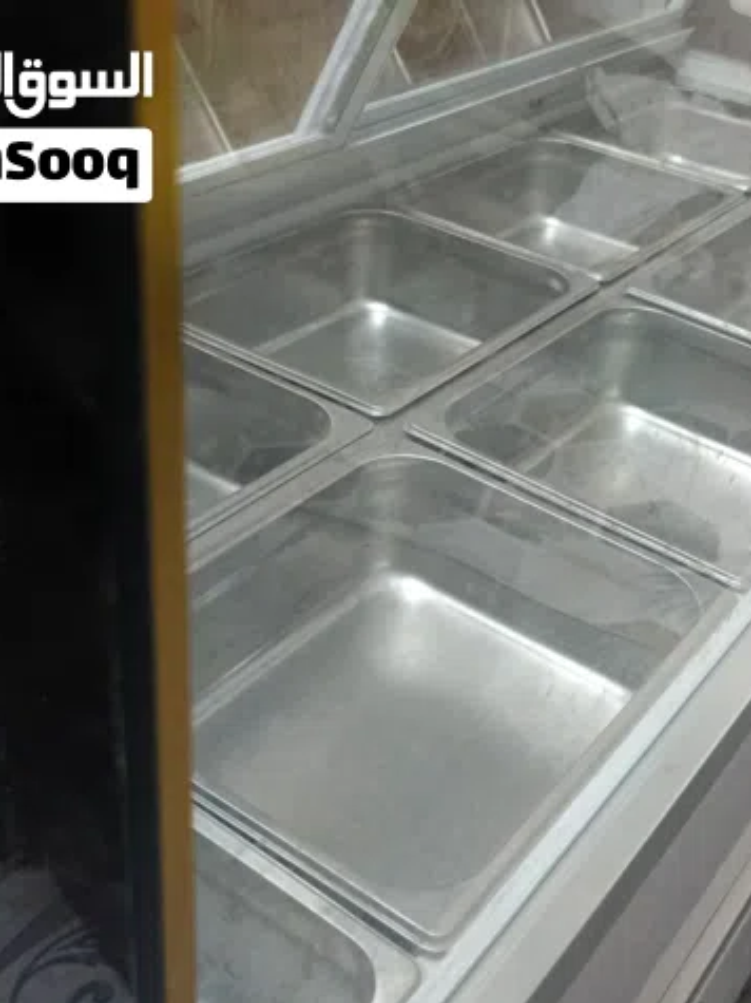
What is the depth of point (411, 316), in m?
1.00
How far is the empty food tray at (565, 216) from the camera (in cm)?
128.5
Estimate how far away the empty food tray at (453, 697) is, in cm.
70.6
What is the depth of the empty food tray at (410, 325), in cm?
105.4
